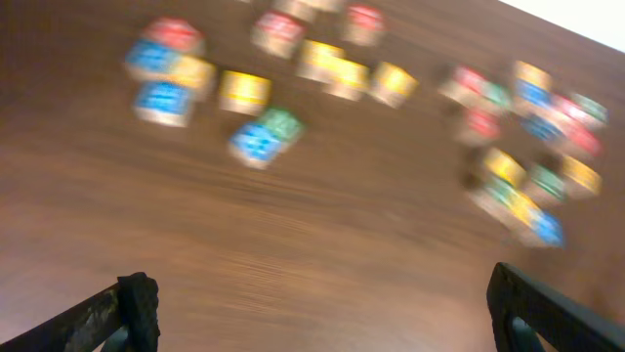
What's the lateral misalignment of the green-topped cube at [278, 118] relative to the jaws?
0.034 m left

Robot self-check: advance 0.2 m in gripper direction; still short of the yellow-faced cube at [244, 93]? Answer yes or no.
yes

How far ahead of the fingertips, in the direction they point, is the green-topped cube at [278, 118]?
0.247 m

